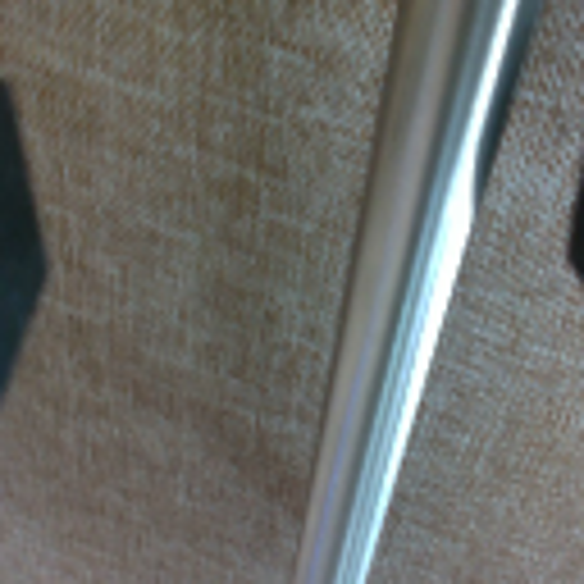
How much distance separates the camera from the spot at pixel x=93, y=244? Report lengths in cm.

10.3 centimeters.

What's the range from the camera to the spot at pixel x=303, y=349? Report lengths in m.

0.106 meters.

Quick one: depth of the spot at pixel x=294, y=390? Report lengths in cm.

11.1 centimeters.

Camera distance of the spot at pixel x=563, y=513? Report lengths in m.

0.114 meters.

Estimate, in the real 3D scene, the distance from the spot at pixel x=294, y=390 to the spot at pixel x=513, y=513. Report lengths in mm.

49 millimeters.

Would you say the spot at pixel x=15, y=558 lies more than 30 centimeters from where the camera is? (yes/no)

No.

